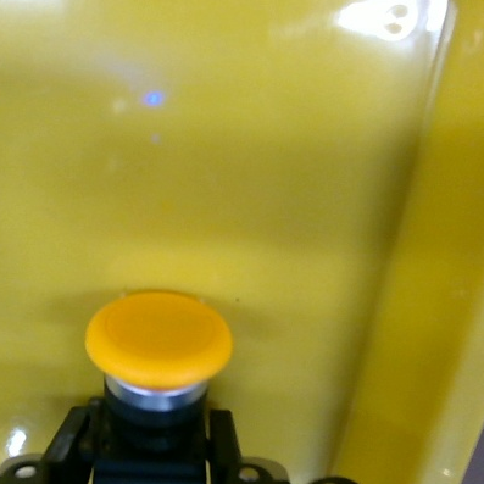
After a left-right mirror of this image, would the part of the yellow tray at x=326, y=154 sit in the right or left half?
left
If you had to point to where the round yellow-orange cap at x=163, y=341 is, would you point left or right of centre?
left
